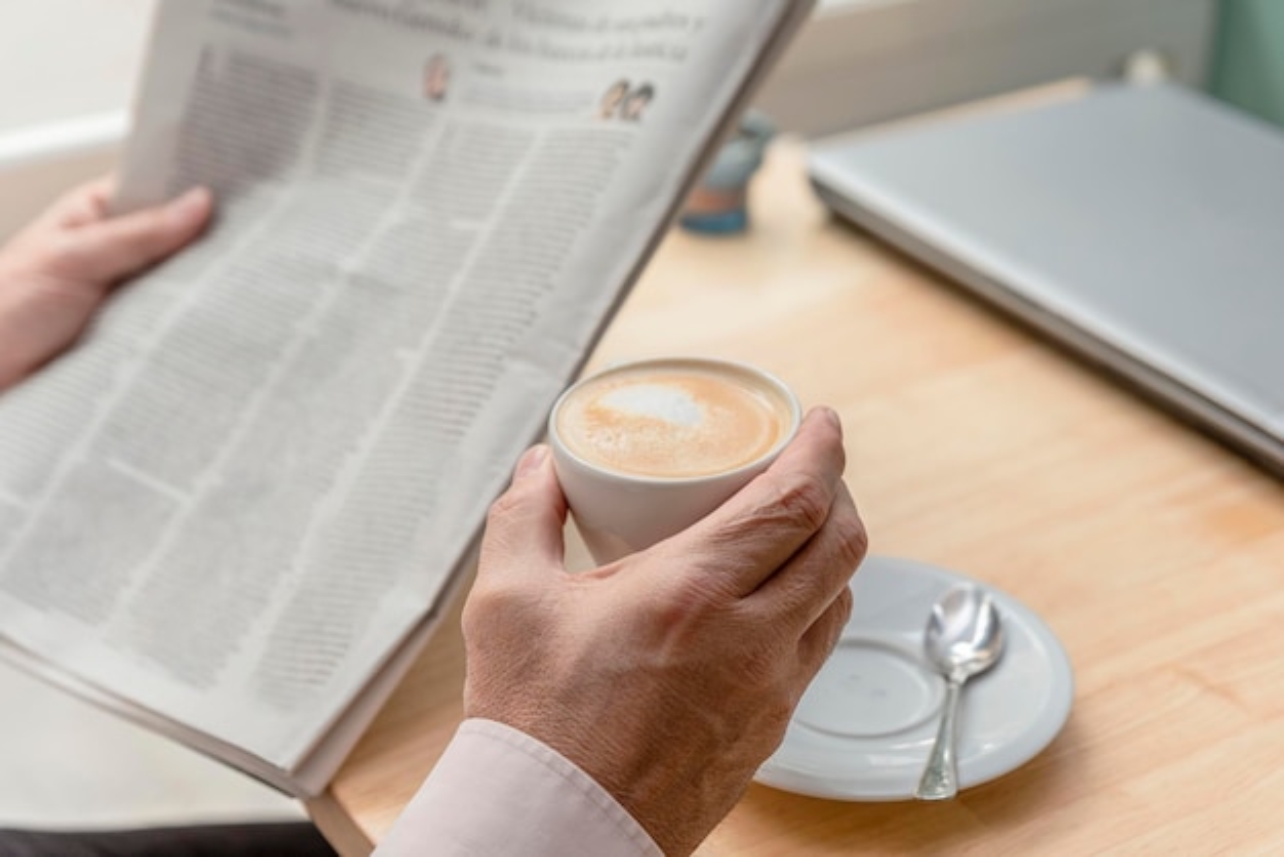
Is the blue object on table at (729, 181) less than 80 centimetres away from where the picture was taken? No.
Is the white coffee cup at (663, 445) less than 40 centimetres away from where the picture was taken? No.
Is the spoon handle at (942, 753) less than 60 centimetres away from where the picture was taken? No.
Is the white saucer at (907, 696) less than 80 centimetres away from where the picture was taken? No.
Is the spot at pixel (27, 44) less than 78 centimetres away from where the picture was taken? No.
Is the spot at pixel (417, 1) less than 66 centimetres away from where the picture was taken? No.
